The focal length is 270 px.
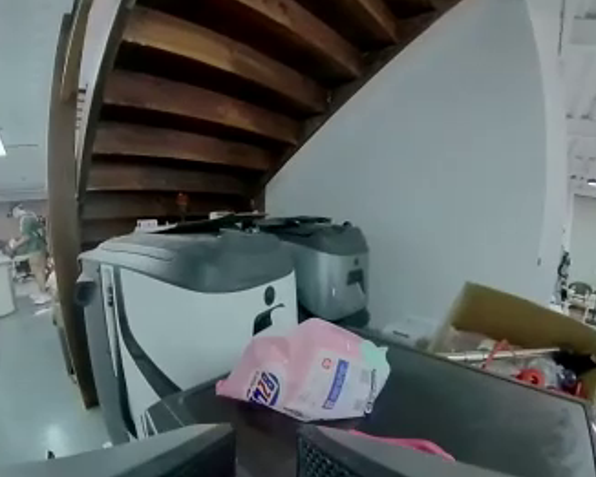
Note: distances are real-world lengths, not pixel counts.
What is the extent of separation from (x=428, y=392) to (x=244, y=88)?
144.6 cm

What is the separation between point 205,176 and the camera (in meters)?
1.798

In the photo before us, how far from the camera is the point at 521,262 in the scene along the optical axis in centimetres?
114.0

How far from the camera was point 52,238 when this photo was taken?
113.7 centimetres

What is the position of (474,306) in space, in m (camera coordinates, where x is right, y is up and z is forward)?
(0.621, -0.213, 0.870)

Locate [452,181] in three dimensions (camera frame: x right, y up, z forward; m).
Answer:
(0.756, 0.296, 1.305)

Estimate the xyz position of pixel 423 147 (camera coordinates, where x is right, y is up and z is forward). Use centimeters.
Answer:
(63.4, 47.6, 137.1)

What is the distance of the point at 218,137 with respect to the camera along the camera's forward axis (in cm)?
159.4

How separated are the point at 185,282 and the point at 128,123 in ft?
3.595

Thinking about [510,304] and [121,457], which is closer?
[121,457]

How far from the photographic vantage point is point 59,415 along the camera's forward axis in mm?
1081

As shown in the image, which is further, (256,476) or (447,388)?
(447,388)

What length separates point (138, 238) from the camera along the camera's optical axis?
720 millimetres

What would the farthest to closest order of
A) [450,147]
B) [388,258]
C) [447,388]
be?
1. [388,258]
2. [450,147]
3. [447,388]

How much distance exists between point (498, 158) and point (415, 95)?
0.505m

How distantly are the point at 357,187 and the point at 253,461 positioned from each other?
151.1 centimetres

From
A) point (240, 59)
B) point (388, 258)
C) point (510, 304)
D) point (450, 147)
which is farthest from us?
point (388, 258)

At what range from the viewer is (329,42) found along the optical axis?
1238mm

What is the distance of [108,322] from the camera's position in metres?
0.633

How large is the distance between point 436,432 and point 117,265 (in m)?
0.755

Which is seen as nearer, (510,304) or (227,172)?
(510,304)

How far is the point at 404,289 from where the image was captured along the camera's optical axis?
4.831ft

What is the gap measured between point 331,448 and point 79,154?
5.143ft
